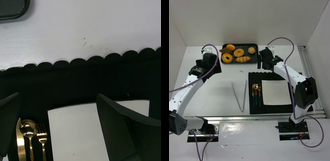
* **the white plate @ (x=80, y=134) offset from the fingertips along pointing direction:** 1 centimetre
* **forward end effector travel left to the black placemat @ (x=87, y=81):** 9 centimetres
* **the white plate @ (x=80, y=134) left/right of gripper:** right
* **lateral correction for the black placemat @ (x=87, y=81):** right
